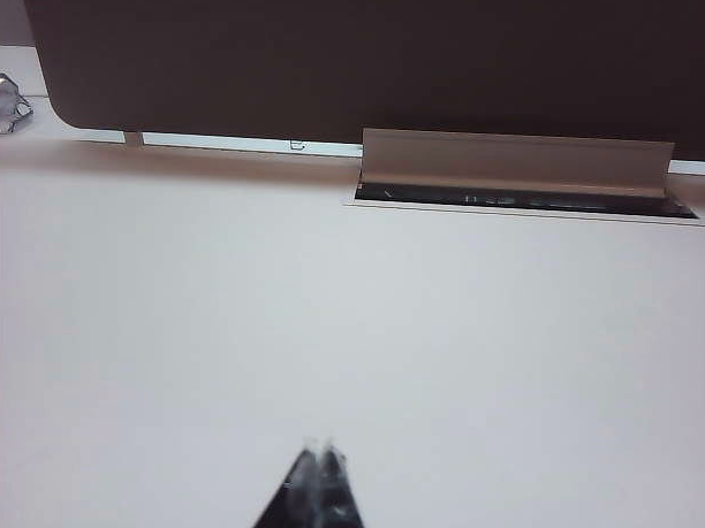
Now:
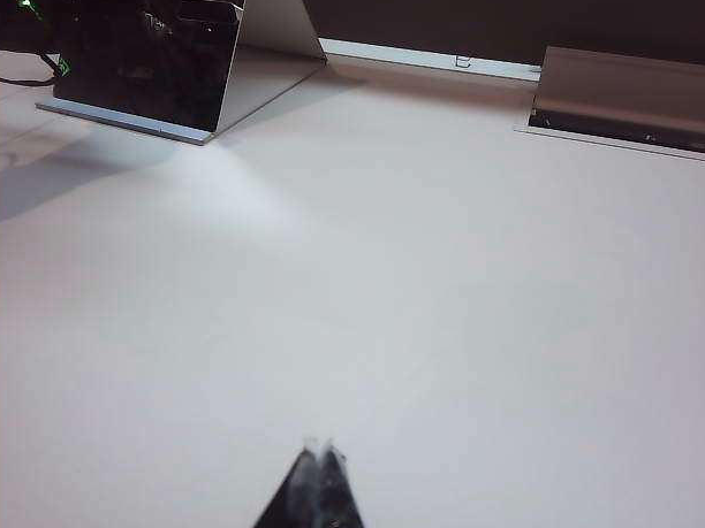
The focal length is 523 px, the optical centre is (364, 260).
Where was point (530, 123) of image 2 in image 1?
[357, 197]
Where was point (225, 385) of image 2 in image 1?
[41, 510]
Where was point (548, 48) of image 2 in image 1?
[364, 130]
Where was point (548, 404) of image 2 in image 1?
[369, 461]
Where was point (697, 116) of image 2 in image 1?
[495, 176]
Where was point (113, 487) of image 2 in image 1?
out of view
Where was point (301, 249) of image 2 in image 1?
[129, 349]
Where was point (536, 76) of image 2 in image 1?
[361, 153]
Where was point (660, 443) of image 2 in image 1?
[465, 477]
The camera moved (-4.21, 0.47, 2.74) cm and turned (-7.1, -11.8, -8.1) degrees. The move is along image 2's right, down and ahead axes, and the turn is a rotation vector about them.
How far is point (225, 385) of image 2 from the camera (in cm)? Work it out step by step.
In image 1: (41, 510)
Lens distortion: small
Without the rotation = (41, 510) rotated by (7.1, 11.8, 8.1) degrees = (162, 381)
Shift in x = 162 - 225 = -63 px
Pixels from centre = 162 - 364 = -202 px
Depth = (focal length · move right - pixels from centre · move ahead) / shift = (523 · (-4.21) - (-202) · 2.74) / (-63) = (-2201.83 - (-553.48)) / (-63) = -1648.35 / (-63) = 26.2 cm
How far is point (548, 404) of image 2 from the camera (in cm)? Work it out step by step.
In image 1: (369, 461)
Lens distortion: small
Without the rotation = (369, 461) rotated by (7.1, 11.8, 8.1) degrees = (452, 399)
Shift in x = 452 - 548 = -96 px
Pixels from centre = 452 - 364 = 88 px
Depth = (focal length · move right - pixels from centre · move ahead) / shift = (523 · (-4.21) - 88 · 2.74) / (-96) = (-2201.83 - 241.12) / (-96) = -2442.95 / (-96) = 25.4 cm
